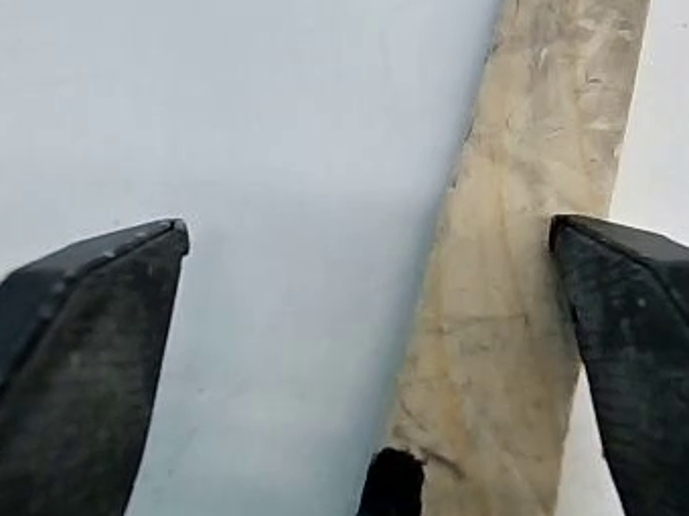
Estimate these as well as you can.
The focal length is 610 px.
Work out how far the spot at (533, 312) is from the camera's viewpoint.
The camera is 9.4 cm from the spot at (533, 312).

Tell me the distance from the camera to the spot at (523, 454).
8.7 cm, roughly.

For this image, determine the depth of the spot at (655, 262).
Depth: 7.1 cm.

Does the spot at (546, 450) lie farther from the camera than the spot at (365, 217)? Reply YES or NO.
NO.

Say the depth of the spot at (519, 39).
Roughly 10.7 cm.

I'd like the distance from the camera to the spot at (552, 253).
That's 9.6 cm.

